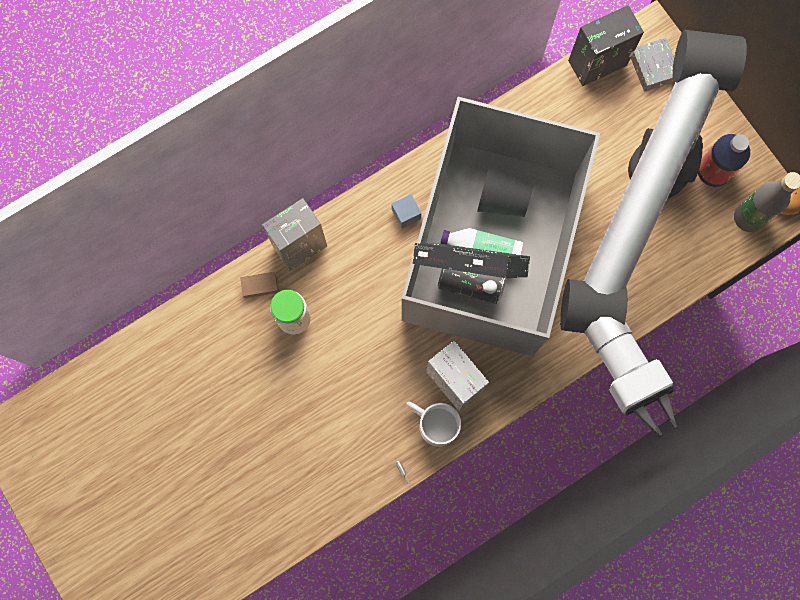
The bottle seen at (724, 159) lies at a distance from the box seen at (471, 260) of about 1.8 ft.
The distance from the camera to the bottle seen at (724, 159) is 6.2 ft.
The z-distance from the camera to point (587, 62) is 6.5 ft.
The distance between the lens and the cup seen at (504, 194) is 6.3 ft.
